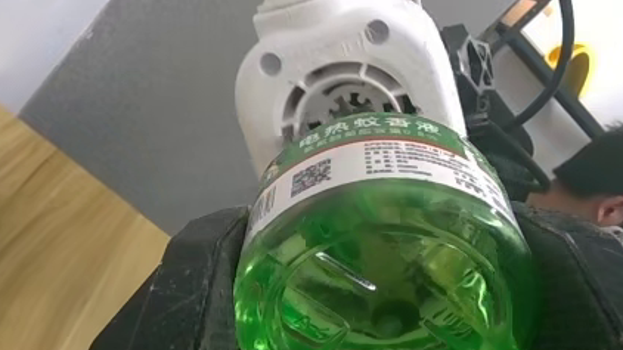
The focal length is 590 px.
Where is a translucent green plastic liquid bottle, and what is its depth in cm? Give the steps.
Pixel: (386, 294)
Opposite edges: (238, 268), (532, 268)
Size in pixels = 532 - 238 = 294 px
Actual size: about 4.0 cm
Depth = focal length * actual size / size in pixels = 590 * 4.0 / 294 = 8.0 cm
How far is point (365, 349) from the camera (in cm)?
8.8
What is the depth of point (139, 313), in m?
0.068
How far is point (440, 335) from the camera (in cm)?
8.6
